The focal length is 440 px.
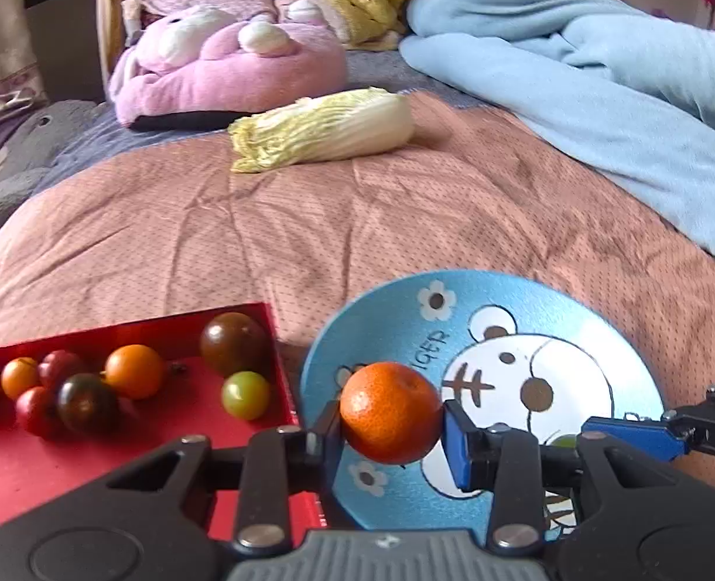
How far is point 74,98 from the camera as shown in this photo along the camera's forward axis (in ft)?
3.88

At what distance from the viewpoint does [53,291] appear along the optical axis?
305mm

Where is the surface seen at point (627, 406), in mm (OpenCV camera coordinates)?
(159, 69, 215)

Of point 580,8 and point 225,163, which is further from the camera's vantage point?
point 580,8

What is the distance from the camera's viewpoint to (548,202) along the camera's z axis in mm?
417

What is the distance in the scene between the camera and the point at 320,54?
53.7cm

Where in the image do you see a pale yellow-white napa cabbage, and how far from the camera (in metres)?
[325, 127], 0.449 metres

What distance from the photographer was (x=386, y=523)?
17.2 centimetres

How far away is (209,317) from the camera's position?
0.845 feet

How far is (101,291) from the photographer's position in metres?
0.31

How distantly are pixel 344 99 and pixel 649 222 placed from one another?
1.208 feet

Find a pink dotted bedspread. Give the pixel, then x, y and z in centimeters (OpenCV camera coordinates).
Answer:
(196,238), at (-14.2, -4.6, 36.2)

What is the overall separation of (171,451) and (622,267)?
0.36 metres

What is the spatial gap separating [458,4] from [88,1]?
126.2cm

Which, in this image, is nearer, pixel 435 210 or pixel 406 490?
pixel 406 490

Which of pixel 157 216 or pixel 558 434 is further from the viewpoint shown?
pixel 157 216

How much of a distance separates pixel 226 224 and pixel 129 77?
0.46 meters

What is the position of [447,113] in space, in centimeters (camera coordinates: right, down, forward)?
(11.5, -23.4, 53.0)

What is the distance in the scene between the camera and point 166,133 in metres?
0.57
